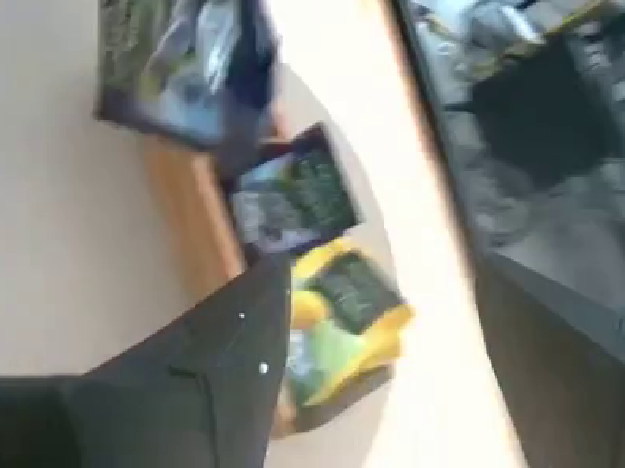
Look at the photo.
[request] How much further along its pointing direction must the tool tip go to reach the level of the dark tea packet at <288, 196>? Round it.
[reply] 18 centimetres.
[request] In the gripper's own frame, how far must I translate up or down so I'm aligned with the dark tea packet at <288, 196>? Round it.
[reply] 6 centimetres down.
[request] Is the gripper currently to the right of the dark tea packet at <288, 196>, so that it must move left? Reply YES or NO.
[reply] YES.
